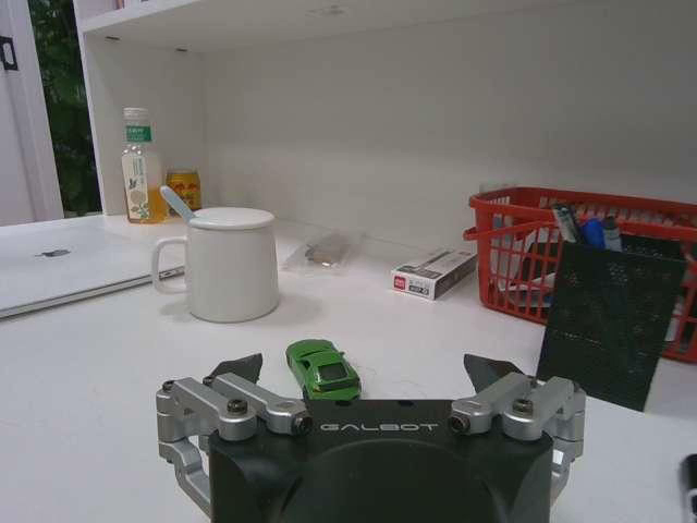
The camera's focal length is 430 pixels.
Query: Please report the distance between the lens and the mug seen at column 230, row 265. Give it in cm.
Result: 39.0 centimeters
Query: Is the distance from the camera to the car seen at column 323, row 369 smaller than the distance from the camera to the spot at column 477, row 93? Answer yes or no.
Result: Yes
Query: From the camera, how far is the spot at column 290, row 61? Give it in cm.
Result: 76.2 centimeters
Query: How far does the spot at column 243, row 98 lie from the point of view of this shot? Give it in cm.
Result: 86.3 centimeters
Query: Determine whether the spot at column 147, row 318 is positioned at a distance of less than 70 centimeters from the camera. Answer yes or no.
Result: Yes
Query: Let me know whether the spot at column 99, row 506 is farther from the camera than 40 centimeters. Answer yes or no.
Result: No
